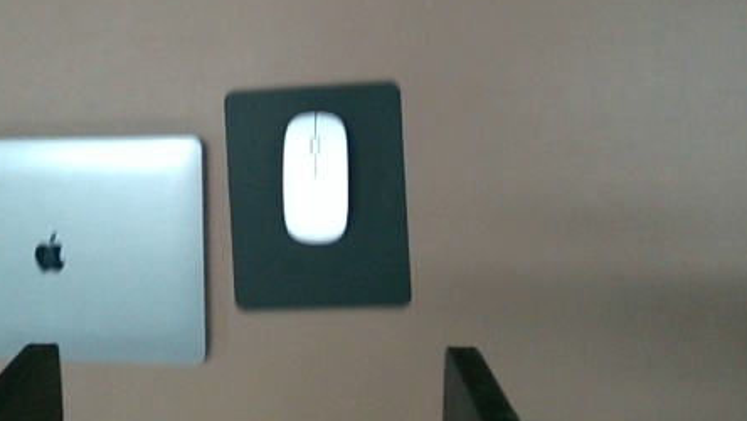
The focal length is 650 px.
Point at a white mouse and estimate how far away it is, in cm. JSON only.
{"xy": [315, 135], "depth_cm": 59.0}
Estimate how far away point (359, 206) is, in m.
0.600
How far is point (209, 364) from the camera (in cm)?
61.5
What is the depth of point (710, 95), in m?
0.571
